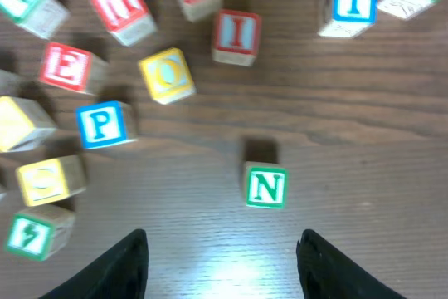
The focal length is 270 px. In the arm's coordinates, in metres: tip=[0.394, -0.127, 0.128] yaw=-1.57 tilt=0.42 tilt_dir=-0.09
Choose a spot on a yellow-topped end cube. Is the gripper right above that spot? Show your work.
Yellow-topped end cube: at (15, 124)
Going straight down, the gripper lands at: (212, 184)
Error right in the picture ≈ -0.142 m
Error up in the picture ≈ 0.046 m
Picture right, in the arm's axes = (cos(yaw), sin(yaw)) = (cos(-1.57), sin(-1.57)) = (0.001, -1.000)
Picture up, in the arm's axes = (-sin(yaw), cos(yaw)) = (1.000, 0.001)
Move = error right · picture right + error up · picture up = -0.142 · (0.001, -1.000) + 0.046 · (1.000, 0.001) = (0.046, 0.142) m
New position = tip + move = (0.394, -0.127) + (0.046, 0.142) = (0.440, 0.015) m
Distance to move = √(0.046² + 0.142²) = 0.149 m
Lined up (within 0.02 m)? 0.149 ≥ 0.02, so no
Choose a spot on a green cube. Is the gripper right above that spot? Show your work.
Green cube: at (265, 175)
Going straight down, the gripper lands at: (212, 184)
Error right in the picture ≈ 0.038 m
Error up in the picture ≈ 0.012 m
Picture right, in the arm's axes = (cos(yaw), sin(yaw)) = (cos(-1.57), sin(-1.57)) = (0.001, -1.000)
Picture up, in the arm's axes = (-sin(yaw), cos(yaw)) = (1.000, 0.001)
Move = error right · picture right + error up · picture up = 0.038 · (0.001, -1.000) + 0.012 · (1.000, 0.001) = (0.012, -0.038) m
New position = tip + move = (0.394, -0.127) + (0.012, -0.038) = (0.406, -0.165) m
Distance to move = √(0.012² + (-0.038)²) = 0.040 m
Lined up (within 0.02 m)? 0.040 ≥ 0.02, so no
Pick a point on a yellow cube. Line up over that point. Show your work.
Yellow cube: at (164, 69)
Going straight down, the gripper lands at: (212, 184)
Error right in the picture ≈ -0.035 m
Error up in the picture ≈ 0.087 m
Picture right, in the arm's axes = (cos(yaw), sin(yaw)) = (cos(-1.57), sin(-1.57)) = (0.001, -1.000)
Picture up, in the arm's axes = (-sin(yaw), cos(yaw)) = (1.000, 0.001)
Move = error right · picture right + error up · picture up = -0.035 · (0.001, -1.000) + 0.087 · (1.000, 0.001) = (0.087, 0.035) m
New position = tip + move = (0.394, -0.127) + (0.087, 0.035) = (0.481, -0.092) m
Distance to move = √(0.087² + 0.035²) = 0.094 m
Lined up to begin with (within 0.02 m)? 0.094 ≥ 0.02, so no
